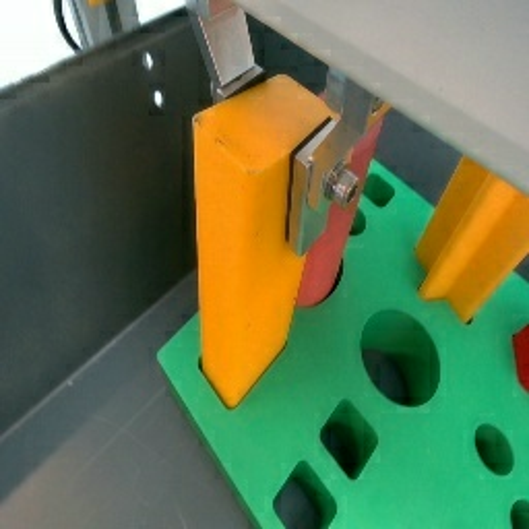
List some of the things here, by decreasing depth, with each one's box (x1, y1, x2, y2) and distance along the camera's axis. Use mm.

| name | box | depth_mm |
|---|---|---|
| red block | [512, 324, 529, 391] | 210 |
| red block | [298, 120, 382, 308] | 197 |
| green board with holes | [159, 163, 529, 529] | 194 |

